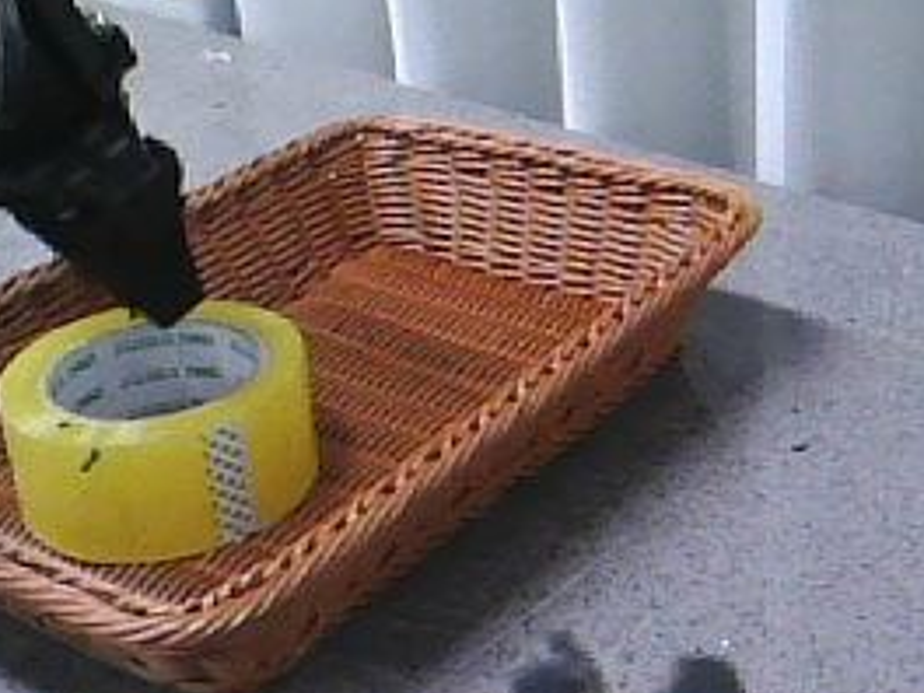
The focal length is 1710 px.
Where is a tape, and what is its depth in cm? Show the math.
Location: (155, 439)
Opposite edges: (7, 453), (308, 410)
Span in pixels = √((308 − 7)² + (453 − 410)²) = 304 px
True span ≈ 10.4 cm
Depth = focal length × true span ÷ span in pixels = 1710 × 10.4 ÷ 304 = 58.5 cm
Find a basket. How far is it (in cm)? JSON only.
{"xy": [481, 285], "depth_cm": 77.9}
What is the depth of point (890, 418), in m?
0.683
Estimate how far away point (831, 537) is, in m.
0.616
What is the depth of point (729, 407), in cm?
69.7
